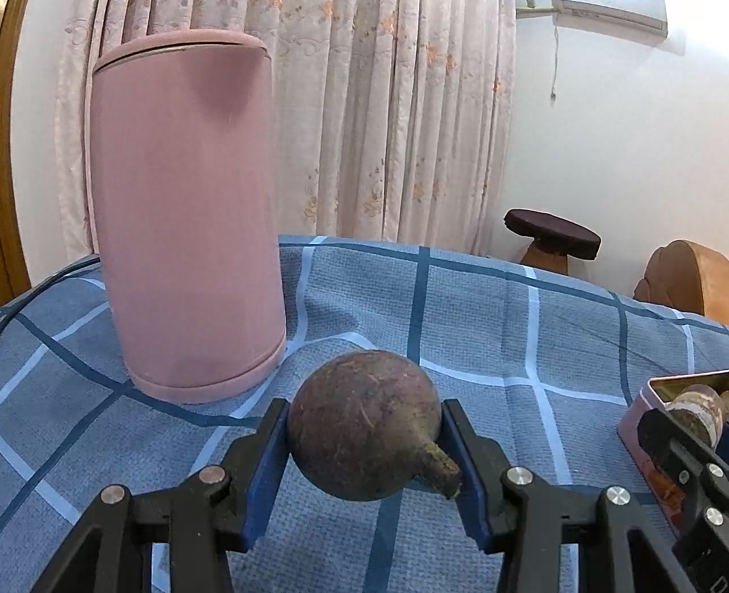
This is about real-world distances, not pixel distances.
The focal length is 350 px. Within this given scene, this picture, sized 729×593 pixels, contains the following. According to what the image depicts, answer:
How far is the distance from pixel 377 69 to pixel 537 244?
1.388m

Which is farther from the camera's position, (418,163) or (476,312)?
(418,163)

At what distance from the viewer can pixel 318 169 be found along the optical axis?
1136 millimetres

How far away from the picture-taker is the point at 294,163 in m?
1.092

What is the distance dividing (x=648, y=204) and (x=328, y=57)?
2200 millimetres

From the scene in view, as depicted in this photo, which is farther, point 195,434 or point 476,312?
point 476,312

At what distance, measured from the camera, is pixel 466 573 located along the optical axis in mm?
123

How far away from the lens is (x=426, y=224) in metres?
1.779

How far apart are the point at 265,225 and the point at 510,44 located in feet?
8.281

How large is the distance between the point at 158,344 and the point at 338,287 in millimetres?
165

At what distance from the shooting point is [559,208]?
2.209 m

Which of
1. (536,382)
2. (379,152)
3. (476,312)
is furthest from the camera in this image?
(379,152)

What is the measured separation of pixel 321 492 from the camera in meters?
0.161

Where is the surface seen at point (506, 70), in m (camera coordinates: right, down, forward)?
(0.945, -1.529, 1.862)

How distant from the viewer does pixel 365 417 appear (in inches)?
3.51

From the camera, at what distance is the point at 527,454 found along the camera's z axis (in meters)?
0.190

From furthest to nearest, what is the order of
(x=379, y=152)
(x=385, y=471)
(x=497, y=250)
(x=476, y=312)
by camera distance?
(x=497, y=250) → (x=379, y=152) → (x=476, y=312) → (x=385, y=471)

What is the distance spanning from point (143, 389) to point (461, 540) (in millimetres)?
227

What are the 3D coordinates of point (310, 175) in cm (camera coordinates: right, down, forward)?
(-18.1, -41.1, 113.6)

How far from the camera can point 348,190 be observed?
1.333m

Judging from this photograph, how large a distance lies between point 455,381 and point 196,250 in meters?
0.202

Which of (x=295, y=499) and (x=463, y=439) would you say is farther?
(x=295, y=499)

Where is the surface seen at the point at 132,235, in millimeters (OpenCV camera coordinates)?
(-130, -36, 163)
